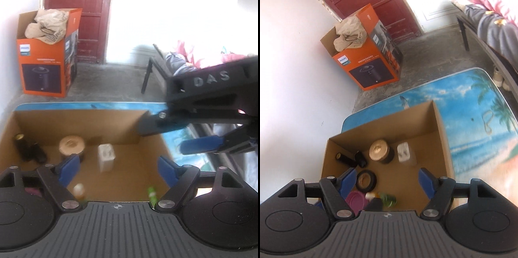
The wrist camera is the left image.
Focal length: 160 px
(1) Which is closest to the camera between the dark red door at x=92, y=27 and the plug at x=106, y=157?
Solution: the plug
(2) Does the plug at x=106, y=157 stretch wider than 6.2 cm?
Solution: nope
